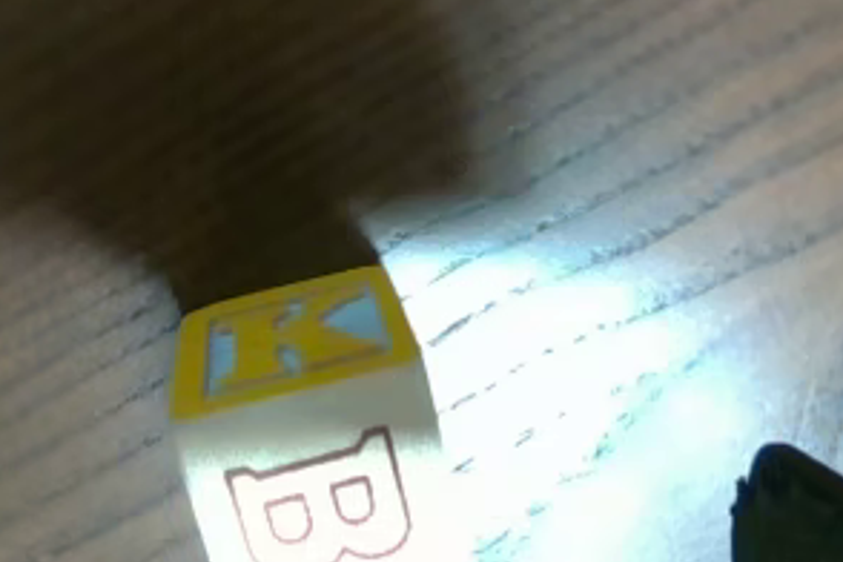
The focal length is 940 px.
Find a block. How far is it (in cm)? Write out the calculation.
Pixel: (319, 477)
Edges: (188, 485), (434, 416)
Apparent size = sqrt((434 - 188)^2 + (485 - 416)^2) = 255 px
Actual size: about 2.9 cm
Distance = focal length * actual size / apparent size = 940 * 2.9 / 255 = 10.7 cm
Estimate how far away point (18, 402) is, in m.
0.131
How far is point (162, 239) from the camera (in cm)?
12.8
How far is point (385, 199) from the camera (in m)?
0.130
